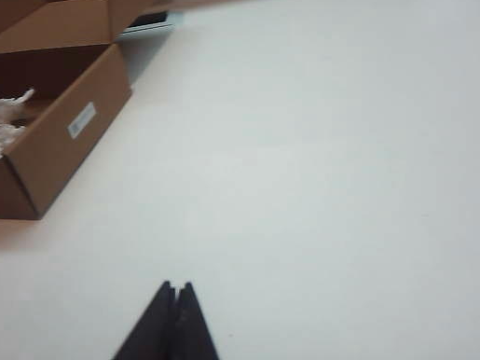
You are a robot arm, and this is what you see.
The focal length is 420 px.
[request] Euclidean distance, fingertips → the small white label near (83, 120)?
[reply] Looks like 305 mm.
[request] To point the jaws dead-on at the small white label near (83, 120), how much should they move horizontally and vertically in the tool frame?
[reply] Move 116 mm left and 104 mm down.
